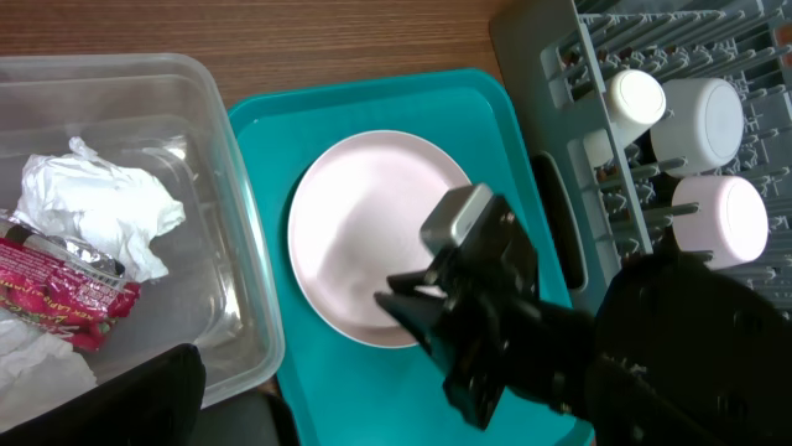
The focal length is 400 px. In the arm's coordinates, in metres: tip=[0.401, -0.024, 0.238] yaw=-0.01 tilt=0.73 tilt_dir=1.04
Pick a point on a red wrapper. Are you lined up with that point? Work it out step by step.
Red wrapper: pixel (56, 291)
Spot straight below the gripper: (289, 321)
Offset right in the image ≈ -0.123 m
Offset up in the image ≈ 0.014 m
Image right, in the arm's axes = (cos(yaw), sin(yaw)) = (cos(-0.01), sin(-0.01)) = (1.000, -0.010)
Image up, in the arm's axes = (-sin(yaw), cos(yaw)) = (0.010, 1.000)
Move = offset right × image right + offset up × image up = -0.123 × (1.000, -0.010) + 0.014 × (0.010, 1.000) = (-0.123, 0.015) m
Target = tip + move = (0.401, -0.024) + (-0.123, 0.015) = (0.278, -0.009) m
Length of the move = √((-0.123)² + 0.015²) = 0.124 m
Lined up (within 0.02 m)? 0.124 ≥ 0.02, so no
